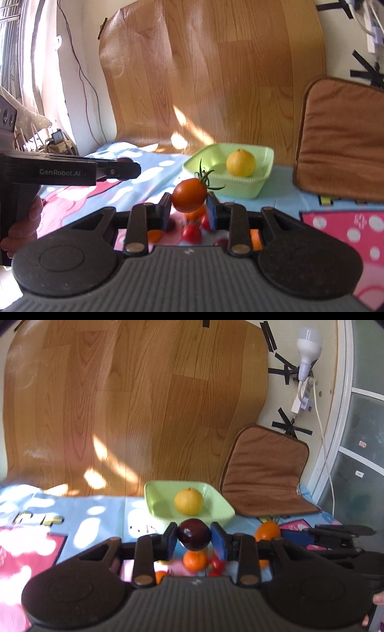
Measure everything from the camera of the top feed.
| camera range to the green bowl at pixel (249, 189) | 298 mm |
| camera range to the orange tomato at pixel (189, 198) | 136 mm |
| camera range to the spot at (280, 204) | 284 mm |
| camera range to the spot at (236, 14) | 337 mm |
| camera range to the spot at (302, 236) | 55 mm |
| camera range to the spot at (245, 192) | 306 mm |
